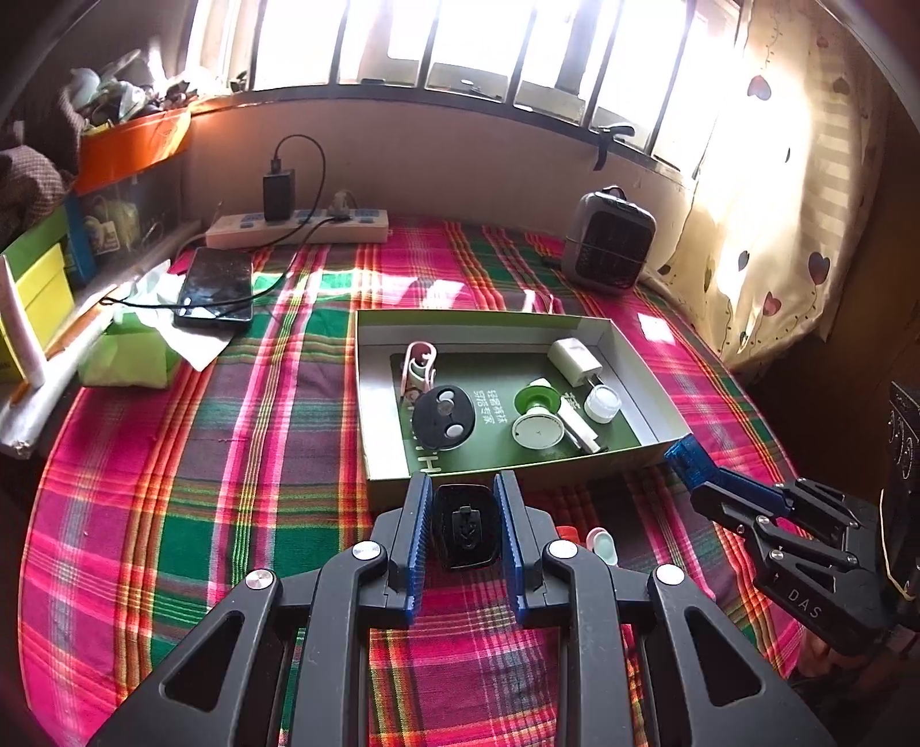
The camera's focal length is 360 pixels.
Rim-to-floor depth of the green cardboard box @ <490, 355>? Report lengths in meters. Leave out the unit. 0.034
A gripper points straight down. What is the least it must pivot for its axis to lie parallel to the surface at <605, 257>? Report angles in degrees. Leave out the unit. 5
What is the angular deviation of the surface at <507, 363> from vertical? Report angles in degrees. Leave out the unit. 88
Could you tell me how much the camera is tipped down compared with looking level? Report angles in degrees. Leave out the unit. 42
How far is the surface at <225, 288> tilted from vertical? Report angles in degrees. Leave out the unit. 73
